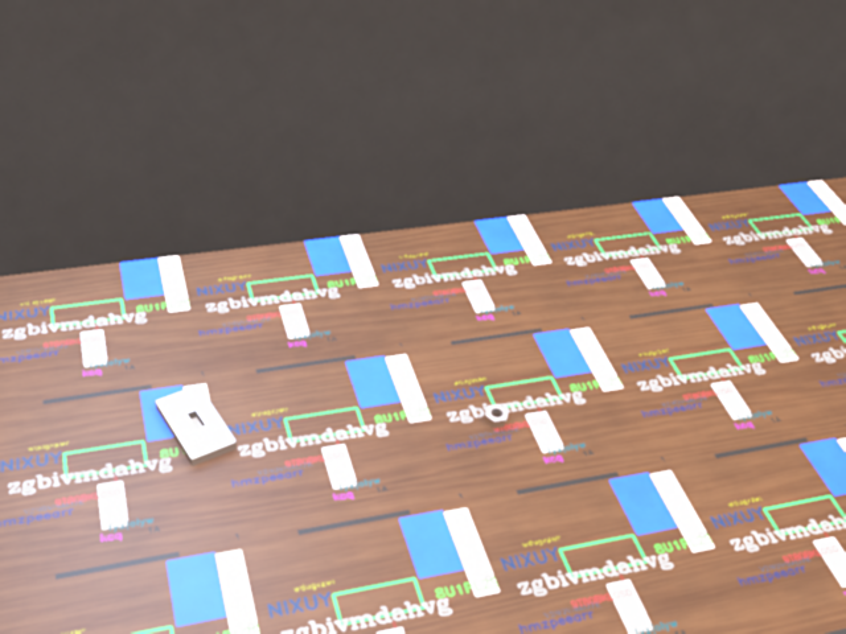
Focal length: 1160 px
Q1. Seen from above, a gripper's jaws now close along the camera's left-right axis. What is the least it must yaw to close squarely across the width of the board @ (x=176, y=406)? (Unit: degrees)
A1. 37 degrees

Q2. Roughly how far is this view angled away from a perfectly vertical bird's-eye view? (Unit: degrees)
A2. 48 degrees

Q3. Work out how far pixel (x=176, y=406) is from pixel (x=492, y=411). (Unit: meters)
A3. 0.24 m

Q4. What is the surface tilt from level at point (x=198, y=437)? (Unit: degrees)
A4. 0 degrees

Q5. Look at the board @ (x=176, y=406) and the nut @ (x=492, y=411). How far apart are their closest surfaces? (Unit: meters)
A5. 0.19 m

